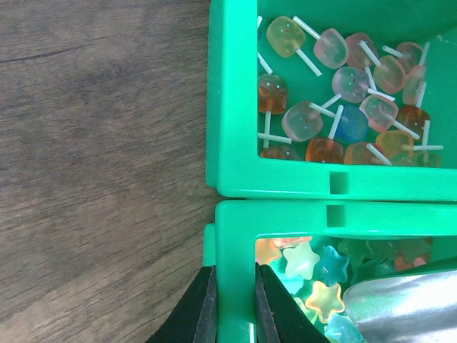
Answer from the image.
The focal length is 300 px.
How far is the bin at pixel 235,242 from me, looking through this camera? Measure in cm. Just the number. 8.0
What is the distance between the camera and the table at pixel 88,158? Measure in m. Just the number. 0.145
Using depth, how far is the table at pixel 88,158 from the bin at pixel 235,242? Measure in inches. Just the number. 3.9
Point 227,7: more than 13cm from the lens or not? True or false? false
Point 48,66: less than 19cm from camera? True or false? true
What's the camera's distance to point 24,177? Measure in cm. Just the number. 13.7
